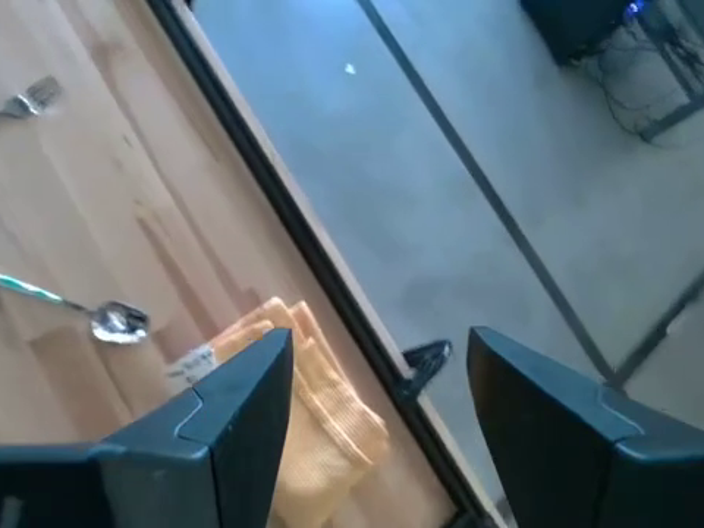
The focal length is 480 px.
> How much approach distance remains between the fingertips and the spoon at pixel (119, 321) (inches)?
around 11.9 inches
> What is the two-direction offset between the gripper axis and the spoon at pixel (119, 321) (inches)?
8.7 inches left, 6.0 inches down
